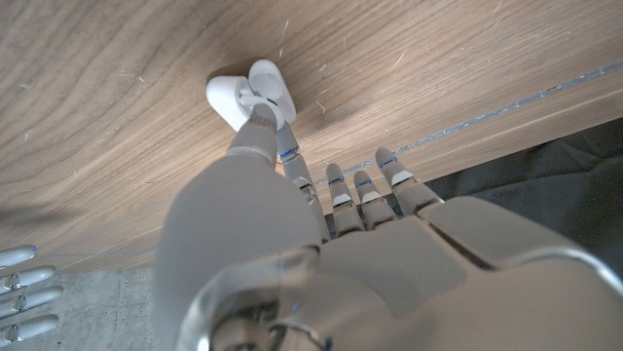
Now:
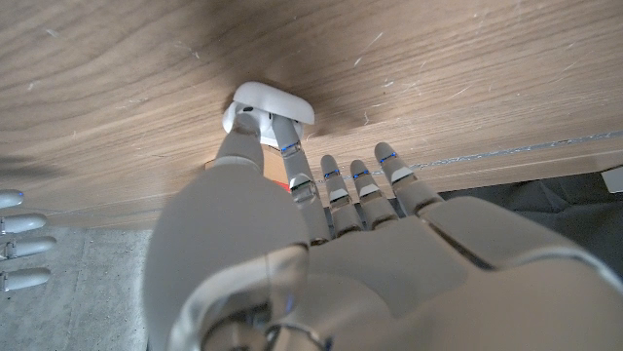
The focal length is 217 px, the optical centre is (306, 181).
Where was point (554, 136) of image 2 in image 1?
[538, 85]
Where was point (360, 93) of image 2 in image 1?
[301, 82]
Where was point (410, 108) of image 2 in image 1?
[358, 87]
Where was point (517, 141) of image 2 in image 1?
[498, 99]
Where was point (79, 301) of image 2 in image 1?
[120, 340]
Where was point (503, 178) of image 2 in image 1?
[513, 145]
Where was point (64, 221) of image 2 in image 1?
[99, 265]
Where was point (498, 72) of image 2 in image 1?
[426, 31]
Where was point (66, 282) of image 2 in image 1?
[107, 322]
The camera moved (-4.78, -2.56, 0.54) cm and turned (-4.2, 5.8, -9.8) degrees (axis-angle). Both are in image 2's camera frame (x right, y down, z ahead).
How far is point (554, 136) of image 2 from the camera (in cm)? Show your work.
In image 1: (538, 85)
Lens distortion: small, but non-square pixels can throw off triangulation
Depth by eye ≈ 26.8 cm
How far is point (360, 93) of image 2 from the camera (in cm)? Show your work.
In image 1: (301, 82)
Lens distortion: small, but non-square pixels can throw off triangulation
Depth by eye ≈ 16.0 cm
